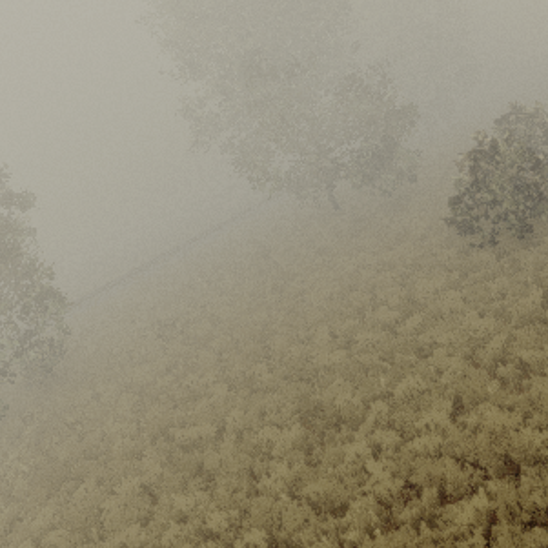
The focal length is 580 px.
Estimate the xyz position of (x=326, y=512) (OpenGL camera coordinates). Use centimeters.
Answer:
(94, -390, -1060)

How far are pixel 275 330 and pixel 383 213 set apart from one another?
12.4 m

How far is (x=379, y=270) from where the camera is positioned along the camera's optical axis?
20650 millimetres

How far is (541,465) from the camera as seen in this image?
29.5 feet

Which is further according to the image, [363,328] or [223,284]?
[223,284]

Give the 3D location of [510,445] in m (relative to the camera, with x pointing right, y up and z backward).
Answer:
(3.85, -2.67, -9.78)

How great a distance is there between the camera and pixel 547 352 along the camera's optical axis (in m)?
11.1

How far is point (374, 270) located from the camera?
2182 cm

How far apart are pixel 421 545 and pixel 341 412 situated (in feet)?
14.6

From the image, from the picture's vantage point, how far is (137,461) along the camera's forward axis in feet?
47.8

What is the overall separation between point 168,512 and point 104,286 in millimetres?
34165

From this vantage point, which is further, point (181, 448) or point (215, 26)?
point (215, 26)

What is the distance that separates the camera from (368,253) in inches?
930

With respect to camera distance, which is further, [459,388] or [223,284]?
[223,284]

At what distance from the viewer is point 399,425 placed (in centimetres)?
1175

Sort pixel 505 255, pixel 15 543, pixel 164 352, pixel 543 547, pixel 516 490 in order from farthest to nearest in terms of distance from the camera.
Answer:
pixel 164 352 → pixel 505 255 → pixel 15 543 → pixel 516 490 → pixel 543 547

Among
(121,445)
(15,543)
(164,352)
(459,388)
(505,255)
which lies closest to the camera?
(459,388)

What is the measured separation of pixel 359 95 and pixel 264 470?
23.2m

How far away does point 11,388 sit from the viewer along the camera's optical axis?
86.2 ft

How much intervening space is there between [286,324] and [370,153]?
597 inches
